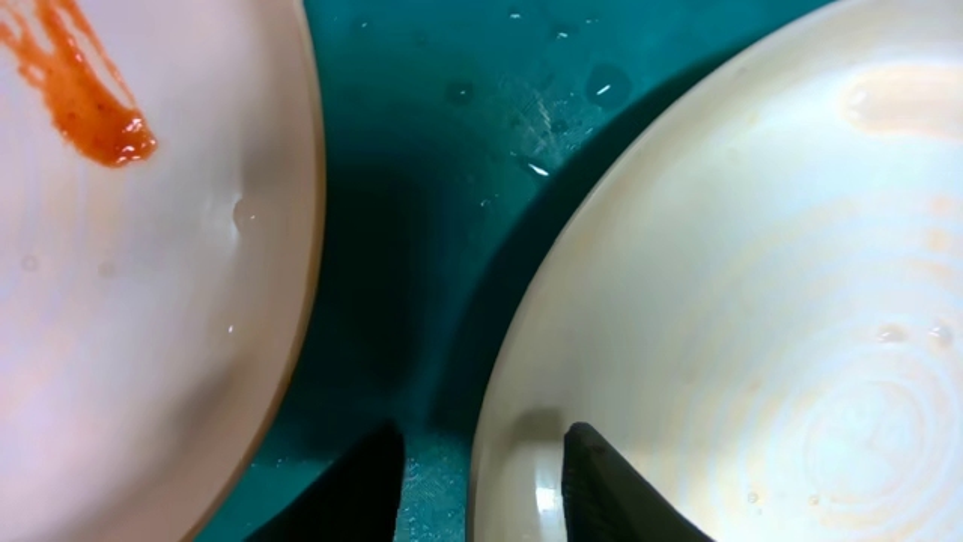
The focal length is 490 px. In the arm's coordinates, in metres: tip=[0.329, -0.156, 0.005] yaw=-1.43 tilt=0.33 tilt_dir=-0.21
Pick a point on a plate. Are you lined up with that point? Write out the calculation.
Plate: at (738, 330)
Going straight down, the gripper lands at: (475, 431)
Gap right in the picture ~ 0.056 m
Gap up in the picture ~ 0.020 m
Picture right, in the arm's axes = (cos(yaw), sin(yaw)) = (cos(-1.43), sin(-1.43)) = (0.140, -0.990)
Picture up, in the arm's axes = (-sin(yaw), cos(yaw)) = (0.990, 0.140)
Move = gap right * picture right + gap up * picture up = 0.056 * (0.140, -0.990) + 0.020 * (0.990, 0.140) = (0.028, -0.053) m
New position = tip + move = (0.329, -0.156) + (0.028, -0.053) = (0.357, -0.209) m
Distance to move = sqrt(0.028**2 + (-0.053)**2) = 0.060 m
Lined up (within 0.02 m)? 0.060 >= 0.02, so no
